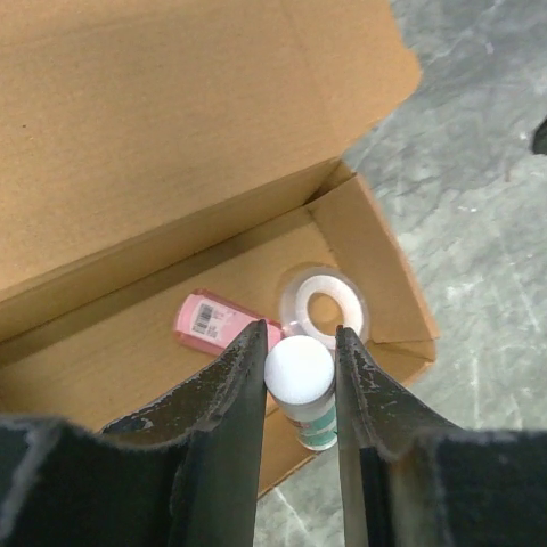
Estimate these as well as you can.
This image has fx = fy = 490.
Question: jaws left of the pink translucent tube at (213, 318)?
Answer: Nope

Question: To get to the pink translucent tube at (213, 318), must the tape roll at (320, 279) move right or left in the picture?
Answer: left

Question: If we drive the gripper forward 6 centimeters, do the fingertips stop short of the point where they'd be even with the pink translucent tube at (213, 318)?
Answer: Nope

